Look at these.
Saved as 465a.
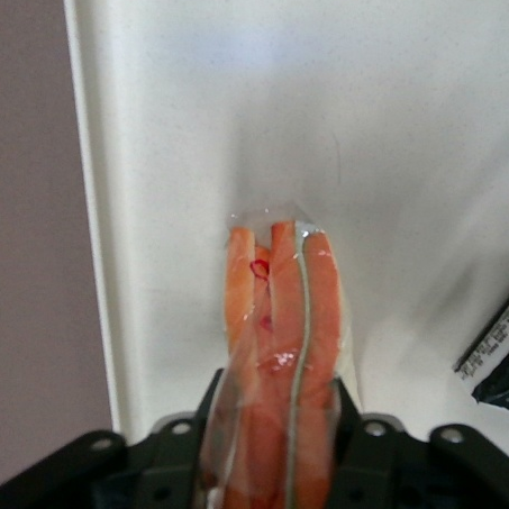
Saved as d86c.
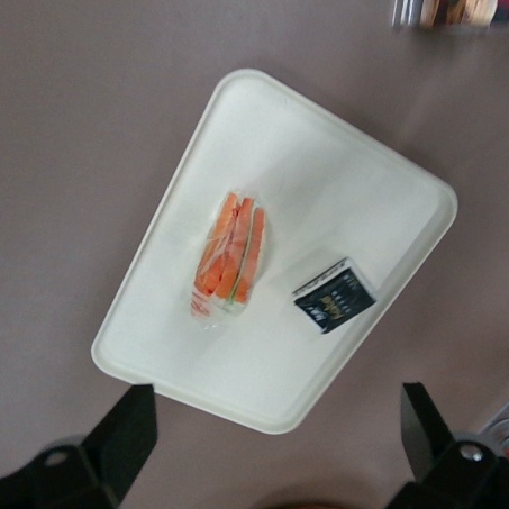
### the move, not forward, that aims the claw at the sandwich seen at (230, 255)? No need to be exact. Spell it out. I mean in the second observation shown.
six centimetres to the left, then one centimetre up

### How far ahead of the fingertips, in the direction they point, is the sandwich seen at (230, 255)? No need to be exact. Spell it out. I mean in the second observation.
twenty-two centimetres

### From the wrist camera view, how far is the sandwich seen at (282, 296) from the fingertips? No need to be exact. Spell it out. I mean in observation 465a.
three centimetres

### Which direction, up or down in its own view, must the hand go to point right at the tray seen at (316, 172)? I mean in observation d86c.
up

